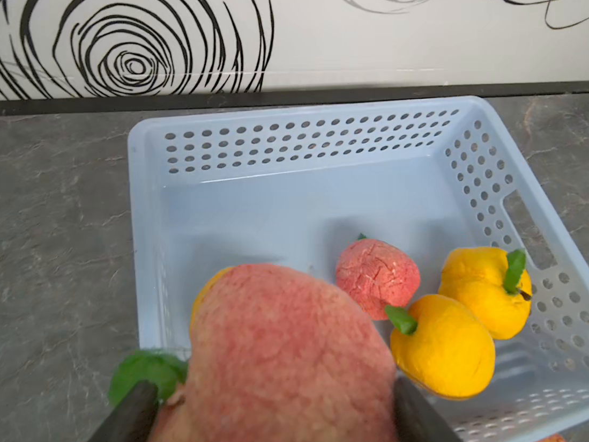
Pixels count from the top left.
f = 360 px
Tell me: the surface at (289, 297) or the surface at (438, 92), which is nearer the camera? The surface at (289, 297)
I'm wondering how far the surface at (438, 92) is from the surface at (349, 361). About 49.8 cm
Could you tell me how far apart the surface at (289, 297) and the surface at (328, 356) really are? About 1.7 cm
